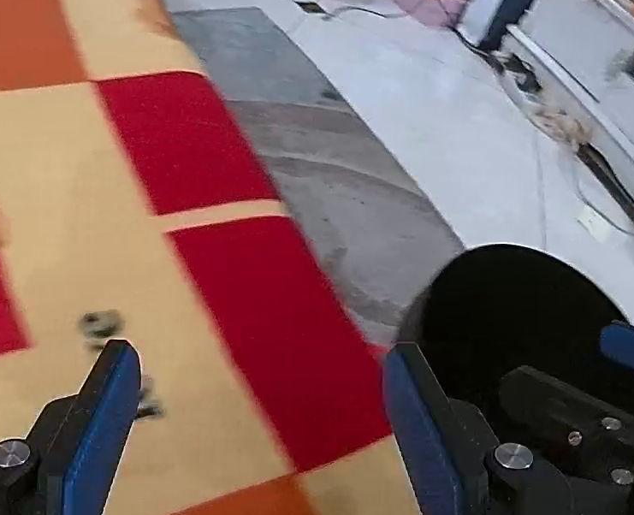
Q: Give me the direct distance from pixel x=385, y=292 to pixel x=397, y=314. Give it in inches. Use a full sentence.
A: The distance of pixel x=385, y=292 from pixel x=397, y=314 is about 1.8 in.
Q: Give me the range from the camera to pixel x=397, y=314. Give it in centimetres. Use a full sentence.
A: In this image, the depth of pixel x=397, y=314 is roughly 89.3 cm.
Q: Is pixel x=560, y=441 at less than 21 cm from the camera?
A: Yep
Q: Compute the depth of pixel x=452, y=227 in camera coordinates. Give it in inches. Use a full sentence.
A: The distance between the lens and pixel x=452, y=227 is 42.5 in.
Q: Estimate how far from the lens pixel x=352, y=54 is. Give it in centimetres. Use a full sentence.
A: Seen from the camera, pixel x=352, y=54 lies at a depth of 142.4 cm.
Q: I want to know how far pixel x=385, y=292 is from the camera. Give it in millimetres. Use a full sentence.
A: From the viewpoint of this photo, pixel x=385, y=292 is 916 mm away.
